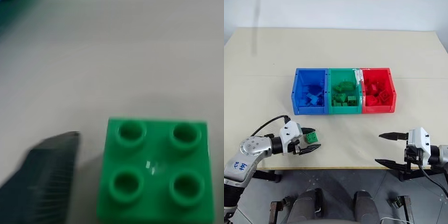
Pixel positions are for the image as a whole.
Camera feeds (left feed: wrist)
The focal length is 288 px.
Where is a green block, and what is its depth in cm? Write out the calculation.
Pixel: (156, 175)
Opposite edges: (101, 177), (212, 182)
Size in pixels = sqrt((212 - 101)**2 + (182 - 177)**2) = 111 px
Real size ~ 3.2 cm
Depth = focal length * real size / size in pixels = 288 * 3.2 / 111 = 8.3 cm
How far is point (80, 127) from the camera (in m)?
0.114
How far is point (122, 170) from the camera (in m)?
0.082
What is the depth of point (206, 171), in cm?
8.3
